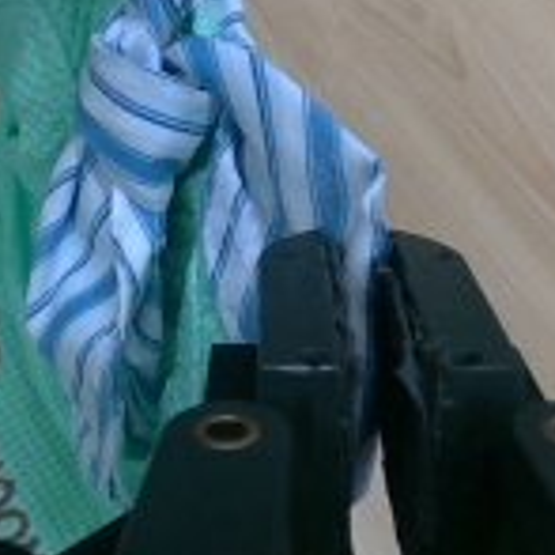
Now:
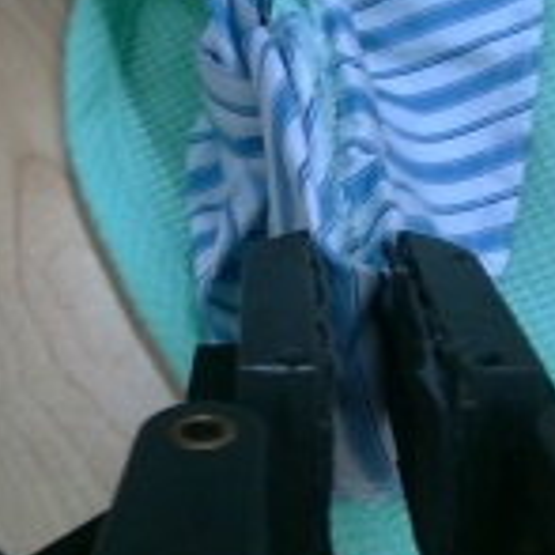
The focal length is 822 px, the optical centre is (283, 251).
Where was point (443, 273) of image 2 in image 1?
on the gripper
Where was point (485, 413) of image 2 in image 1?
on the gripper
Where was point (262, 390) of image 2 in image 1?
on the gripper
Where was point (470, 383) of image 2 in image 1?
on the gripper
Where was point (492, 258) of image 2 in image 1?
out of view
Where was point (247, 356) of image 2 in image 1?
on the gripper
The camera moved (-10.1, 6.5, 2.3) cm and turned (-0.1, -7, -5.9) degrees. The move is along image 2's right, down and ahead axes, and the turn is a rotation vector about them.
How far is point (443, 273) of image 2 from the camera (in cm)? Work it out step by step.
In image 1: it moves with the camera, so can't triangulate
Depth ~ 9.2 cm
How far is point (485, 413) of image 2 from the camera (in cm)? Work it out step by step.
In image 1: it moves with the camera, so can't triangulate
Depth ~ 7.5 cm
